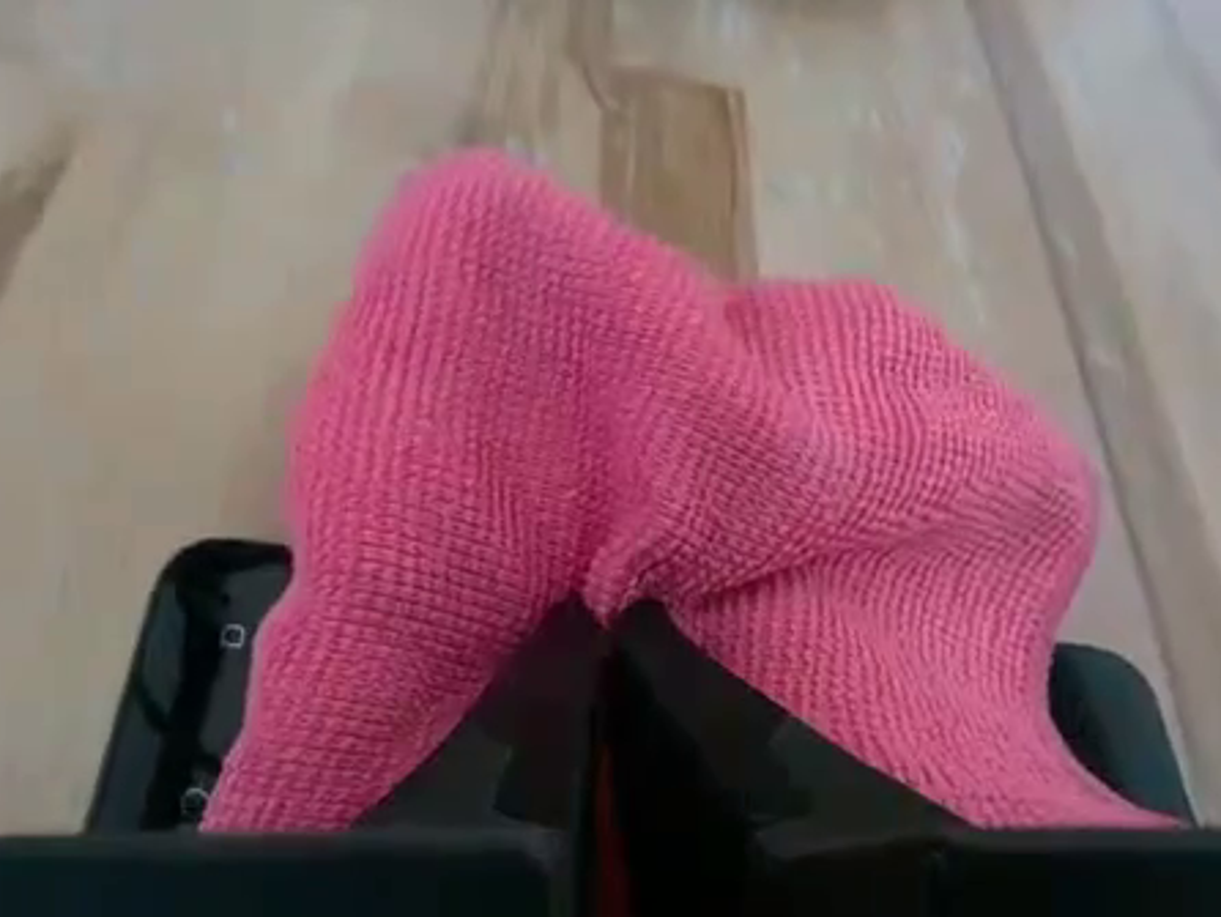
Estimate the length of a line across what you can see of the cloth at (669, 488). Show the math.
Physical span ≈ 10.2 cm
Endpoints: (292, 491), (1088, 486)
Apparent span = √((1088 − 292)² + (491 − 486)²) = 796 px
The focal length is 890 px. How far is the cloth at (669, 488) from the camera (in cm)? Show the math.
Distance from the camera = focal length × physical span / apparent span = 890 × 10.2 / 796 = 11.4 cm
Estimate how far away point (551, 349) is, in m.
0.11
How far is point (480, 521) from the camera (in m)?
0.10
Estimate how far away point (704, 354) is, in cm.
10.7
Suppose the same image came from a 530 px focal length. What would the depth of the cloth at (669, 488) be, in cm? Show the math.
Distance from the camera = focal length × physical span / apparent span = 530 × 10.2 / 796 = 6.8 cm
